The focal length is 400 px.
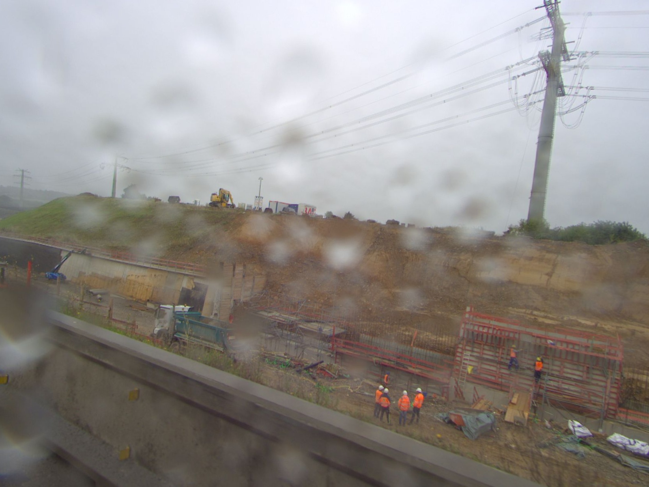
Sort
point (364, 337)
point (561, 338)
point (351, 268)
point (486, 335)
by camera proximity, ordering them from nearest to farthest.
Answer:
point (561, 338)
point (486, 335)
point (364, 337)
point (351, 268)

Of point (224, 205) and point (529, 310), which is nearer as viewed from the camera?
point (529, 310)

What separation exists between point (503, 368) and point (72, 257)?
72.8m

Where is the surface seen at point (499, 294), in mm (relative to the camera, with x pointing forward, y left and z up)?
(51069, -21624, -6134)

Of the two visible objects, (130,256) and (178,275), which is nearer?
(178,275)

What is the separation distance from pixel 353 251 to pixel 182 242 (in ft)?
88.1

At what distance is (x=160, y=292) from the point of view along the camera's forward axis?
176 ft

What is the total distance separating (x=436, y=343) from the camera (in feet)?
131

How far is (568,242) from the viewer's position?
55.7 m

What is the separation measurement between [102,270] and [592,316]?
224 feet

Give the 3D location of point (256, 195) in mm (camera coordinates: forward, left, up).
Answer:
(75862, 13141, 8736)

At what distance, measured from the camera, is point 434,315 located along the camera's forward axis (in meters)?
46.7

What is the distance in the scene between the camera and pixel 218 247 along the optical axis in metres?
58.3

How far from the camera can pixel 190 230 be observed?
6706 cm

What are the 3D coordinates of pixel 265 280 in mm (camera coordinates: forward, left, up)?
(57421, 8620, -5138)

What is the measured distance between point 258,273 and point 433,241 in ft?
88.6

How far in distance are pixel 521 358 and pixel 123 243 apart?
64758 millimetres

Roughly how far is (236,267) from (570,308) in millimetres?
40115

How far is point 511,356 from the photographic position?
3029 cm

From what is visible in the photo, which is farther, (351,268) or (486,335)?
(351,268)

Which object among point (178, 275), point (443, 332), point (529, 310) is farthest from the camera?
point (178, 275)

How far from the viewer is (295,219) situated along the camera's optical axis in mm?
70251

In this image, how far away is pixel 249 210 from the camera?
73.9 metres
